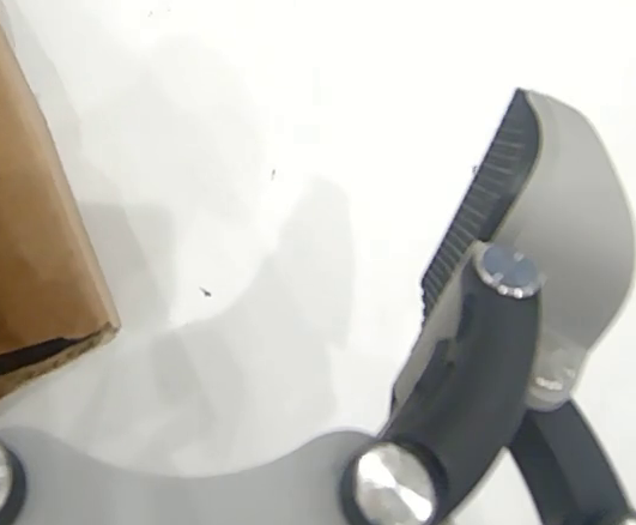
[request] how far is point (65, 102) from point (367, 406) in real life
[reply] 5.6 inches
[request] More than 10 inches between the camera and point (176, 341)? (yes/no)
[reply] no
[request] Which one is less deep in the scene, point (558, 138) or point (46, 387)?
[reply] point (558, 138)
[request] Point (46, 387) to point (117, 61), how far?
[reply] 4.5 inches
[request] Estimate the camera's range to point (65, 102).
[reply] 7.4 inches
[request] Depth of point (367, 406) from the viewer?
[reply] 8.3 inches
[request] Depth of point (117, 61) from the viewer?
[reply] 7.7 inches
